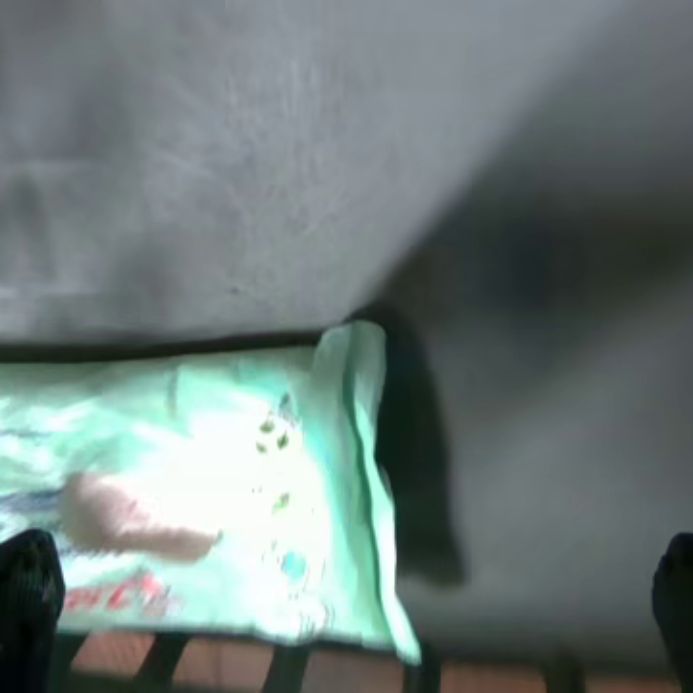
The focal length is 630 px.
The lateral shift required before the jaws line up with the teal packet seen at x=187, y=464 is 4 cm to the left.
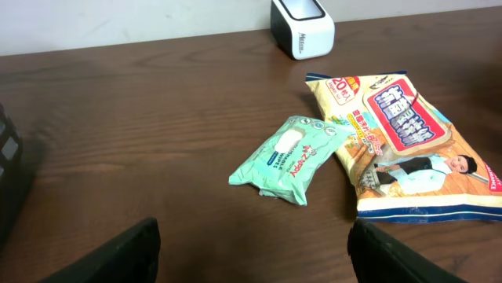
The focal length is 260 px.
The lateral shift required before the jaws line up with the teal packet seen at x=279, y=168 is 3 cm to the right.
